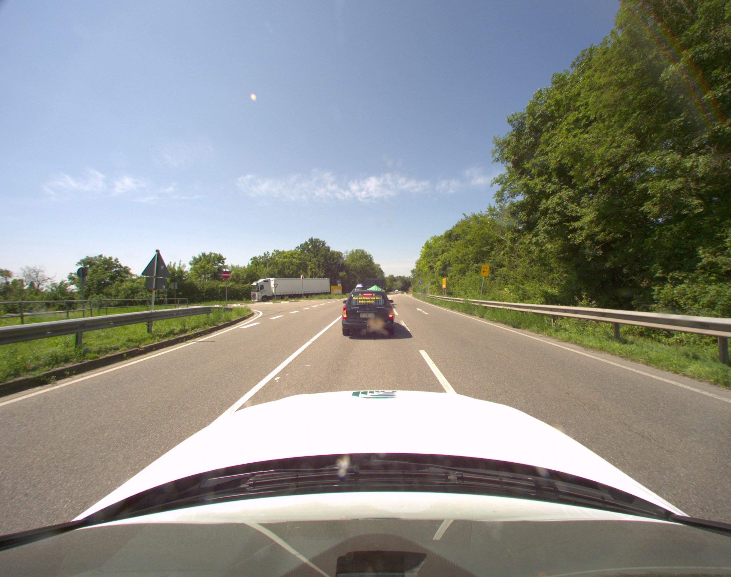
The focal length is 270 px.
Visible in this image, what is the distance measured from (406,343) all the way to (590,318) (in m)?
4.66

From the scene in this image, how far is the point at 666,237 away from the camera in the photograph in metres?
7.86

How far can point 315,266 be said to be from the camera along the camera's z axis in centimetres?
6703

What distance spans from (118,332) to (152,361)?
336 centimetres

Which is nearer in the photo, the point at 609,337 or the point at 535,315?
the point at 609,337

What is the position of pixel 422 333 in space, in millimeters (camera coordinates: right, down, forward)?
(1698, 1485, 8878)

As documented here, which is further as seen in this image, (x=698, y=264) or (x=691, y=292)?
(x=698, y=264)

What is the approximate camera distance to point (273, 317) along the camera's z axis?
46.0ft

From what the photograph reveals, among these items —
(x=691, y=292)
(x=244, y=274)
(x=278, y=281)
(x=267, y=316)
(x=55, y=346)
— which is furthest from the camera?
(x=244, y=274)

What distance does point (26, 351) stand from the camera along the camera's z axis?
5727mm

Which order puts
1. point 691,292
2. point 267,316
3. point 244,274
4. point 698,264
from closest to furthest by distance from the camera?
1. point 691,292
2. point 698,264
3. point 267,316
4. point 244,274

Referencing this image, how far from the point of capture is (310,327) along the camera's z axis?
1049 cm

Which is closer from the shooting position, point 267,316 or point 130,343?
point 130,343

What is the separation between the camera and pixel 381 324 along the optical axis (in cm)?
802

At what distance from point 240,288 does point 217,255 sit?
472 inches

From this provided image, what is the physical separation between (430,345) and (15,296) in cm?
7952

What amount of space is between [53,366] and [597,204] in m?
14.4

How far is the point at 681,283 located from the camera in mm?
7385

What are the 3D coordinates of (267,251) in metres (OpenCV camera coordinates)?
(-23.22, -7.81, 61.45)

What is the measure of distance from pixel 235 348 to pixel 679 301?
11570 millimetres

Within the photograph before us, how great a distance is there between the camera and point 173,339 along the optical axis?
779 cm

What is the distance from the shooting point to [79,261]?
47.4 meters

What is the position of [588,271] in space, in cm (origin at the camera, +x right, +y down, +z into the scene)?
(936, -66, 1176)
